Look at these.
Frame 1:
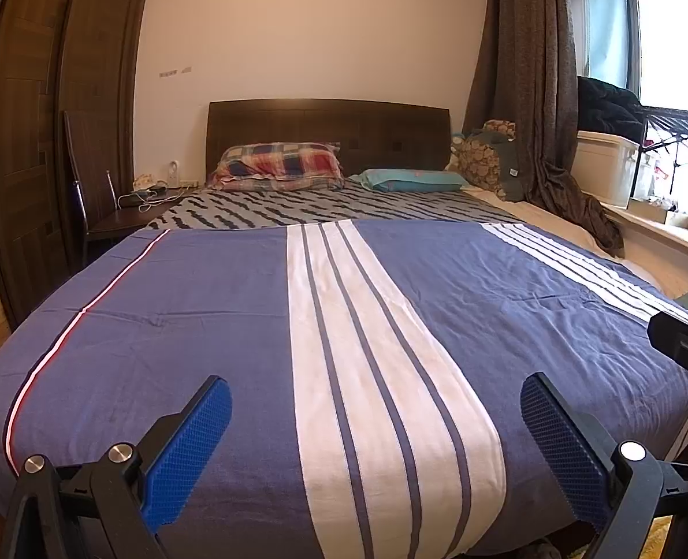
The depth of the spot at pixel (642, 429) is 31.8 cm.
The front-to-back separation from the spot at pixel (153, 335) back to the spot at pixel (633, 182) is 64.4 cm.
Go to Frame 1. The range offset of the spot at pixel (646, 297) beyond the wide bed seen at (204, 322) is 9.5 cm.
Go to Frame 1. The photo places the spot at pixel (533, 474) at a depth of 29.8 cm.
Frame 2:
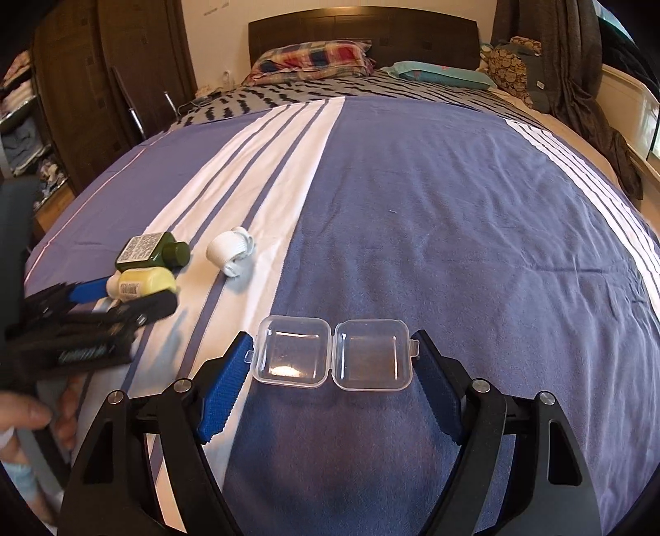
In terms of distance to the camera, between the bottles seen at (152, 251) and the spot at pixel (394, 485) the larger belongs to the bottles seen at (152, 251).
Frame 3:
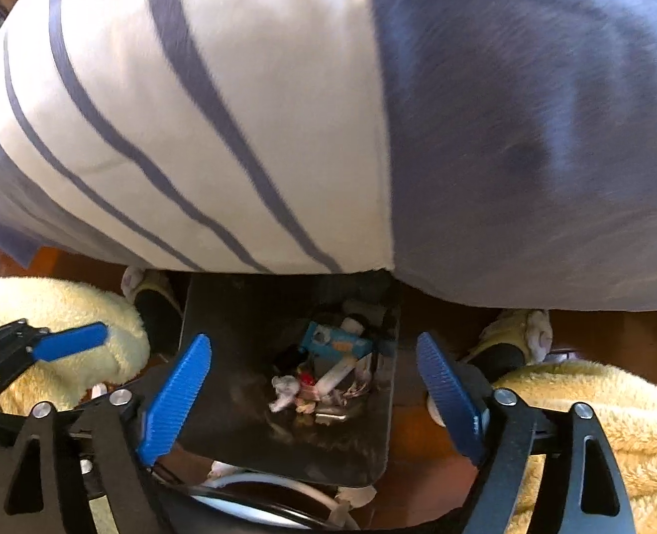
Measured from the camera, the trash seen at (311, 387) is 41.3 cm away.
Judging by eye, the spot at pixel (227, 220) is 14.3 cm from the camera.
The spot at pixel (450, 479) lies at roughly 35.6 cm from the camera.
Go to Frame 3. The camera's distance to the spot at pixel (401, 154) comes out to 7.7 cm.
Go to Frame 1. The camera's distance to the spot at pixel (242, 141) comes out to 189.3 cm.
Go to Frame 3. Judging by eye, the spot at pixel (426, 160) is 7.6 cm from the camera.
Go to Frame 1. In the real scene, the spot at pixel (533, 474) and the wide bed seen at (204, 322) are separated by 49.1 cm, point to point.
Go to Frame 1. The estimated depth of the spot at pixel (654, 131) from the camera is 104.9 cm.
